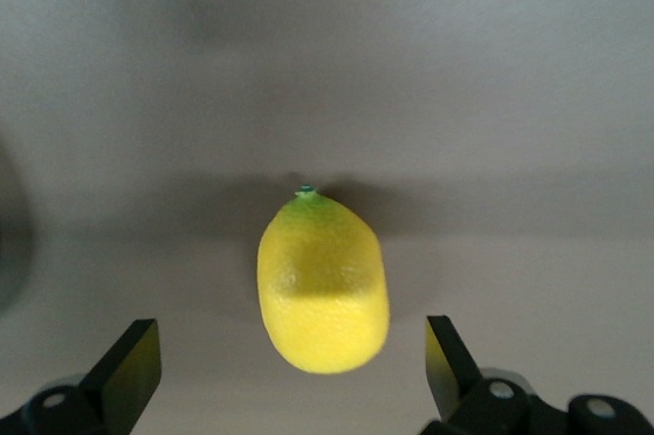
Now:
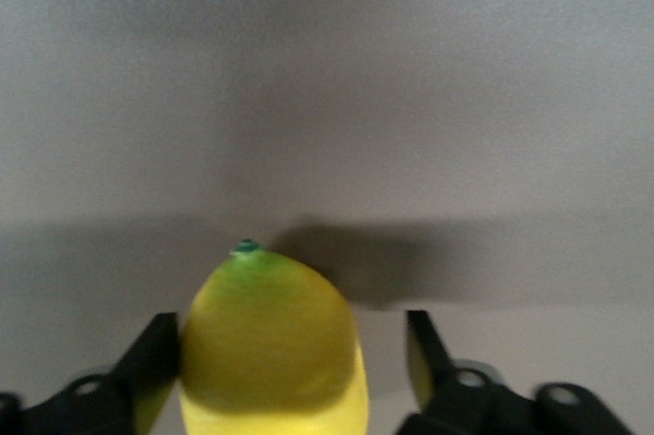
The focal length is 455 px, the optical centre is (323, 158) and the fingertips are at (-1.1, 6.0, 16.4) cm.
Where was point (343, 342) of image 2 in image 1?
[373, 255]
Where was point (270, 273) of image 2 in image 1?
[323, 206]
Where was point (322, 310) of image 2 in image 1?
[359, 232]
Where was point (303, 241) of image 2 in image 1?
[338, 191]
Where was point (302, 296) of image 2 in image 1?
[345, 222]
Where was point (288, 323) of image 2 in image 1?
[337, 236]
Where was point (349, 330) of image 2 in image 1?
[376, 249]
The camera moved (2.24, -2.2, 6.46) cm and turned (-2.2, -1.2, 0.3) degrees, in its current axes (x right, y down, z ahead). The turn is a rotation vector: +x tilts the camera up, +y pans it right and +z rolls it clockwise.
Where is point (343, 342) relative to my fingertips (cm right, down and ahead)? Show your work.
In image 1: (373, 255)
Lens distortion: small
Corrected for the turn = (373, 255) rotated by (2.2, 1.2, -0.3) degrees = (383, 237)
Shift in y = 237 - 342 = -105 px
Pixels from centre = 237 - 158 = 79 px
Depth = (focal length * move down - pixels from centre * move ahead) / shift = (455 * (-2.2) - 79 * 6.46) / (-105) = (-1001 - 510.34) / (-105) = -1511.34 / (-105) = 14.4 cm
Right of the camera = (x - centre x) * depth / focal length = (343 - 323) * 14.4 / 455 = 0.6 cm
Down from the camera = (y - centre y) * depth / focal length = (342 - 158) * 14.4 / 455 = 5.8 cm
Offset = (right, down, depth) - fingertips = (0.6, 5.8, 14.4) - (-1.1, 6.0, 16.4) = (1.7, -0.2, -2.0) cm
Is that point where the fingertips would close? yes
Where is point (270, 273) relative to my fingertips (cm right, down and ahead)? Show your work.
In image 1: (323, 206)
Lens distortion: small
Corrected for the turn = (323, 206) rotated by (2.2, 1.2, -0.3) degrees = (333, 188)
Shift in y = 188 - 273 = -85 px
Pixels from centre = 188 - 158 = 30 px
Depth = (focal length * move down - pixels from centre * move ahead) / shift = (455 * (-2.2) - 30 * 6.46) / (-85) = (-1001 - 193.8) / (-85) = -1194.8 / (-85) = 14.1 cm
Right of the camera = (x - centre x) * depth / focal length = (270 - 323) * 14.1 / 455 = -1.6 cm
Down from the camera = (y - centre y) * depth / focal length = (273 - 158) * 14.1 / 455 = 3.6 cm
Offset = (right, down, depth) - fingertips = (-1.6, 3.6, 14.1) - (-1.1, 6.0, 16.4) = (-0.5, -2.4, -2.3) cm
Is that point where the fingertips would close? no
